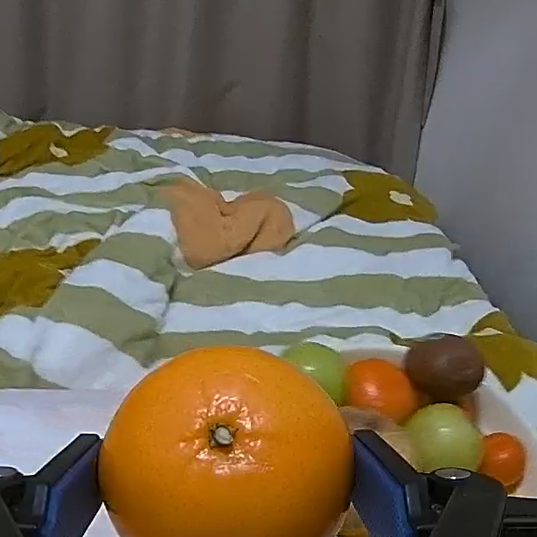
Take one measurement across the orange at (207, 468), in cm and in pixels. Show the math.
Actual size ~ 5.3 cm
Opposite edges: (98, 468), (352, 468)
Size in the image = 352 - 98 = 254 px
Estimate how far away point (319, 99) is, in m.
1.55
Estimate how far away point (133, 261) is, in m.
0.86
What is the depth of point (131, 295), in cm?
80.6
